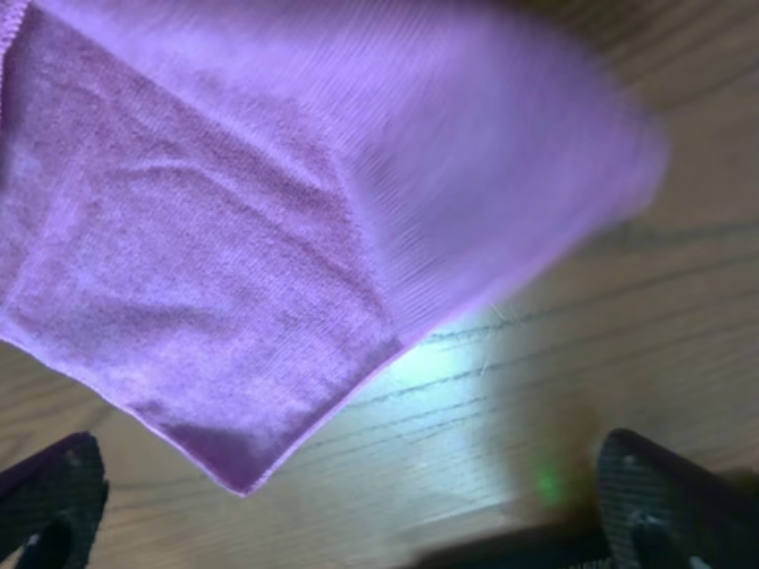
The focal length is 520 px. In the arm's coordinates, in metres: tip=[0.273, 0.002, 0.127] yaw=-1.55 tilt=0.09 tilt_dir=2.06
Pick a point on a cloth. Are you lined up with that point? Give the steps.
Cloth: pixel (215, 188)
Spot straight below the gripper: (370, 226)
Gap right in the image ~ -0.068 m
Gap up in the image ~ 0.010 m
Image right, in the arm's axes = (cos(yaw), sin(yaw)) = (cos(-1.55), sin(-1.55)) = (0.021, -1.000)
Image up, in the arm's axes = (-sin(yaw), cos(yaw)) = (1.000, 0.021)
Move = gap right * image right + gap up * image up = -0.068 * (0.021, -1.000) + 0.010 * (1.000, 0.021) = (0.009, 0.068) m
Goal = tip + move = (0.273, 0.002) + (0.009, 0.068) = (0.282, 0.070) m
Distance to move = sqrt(0.009**2 + 0.068**2) = 0.069 m
Lined up (within 0.02 m)? 0.069 >= 0.02, so no
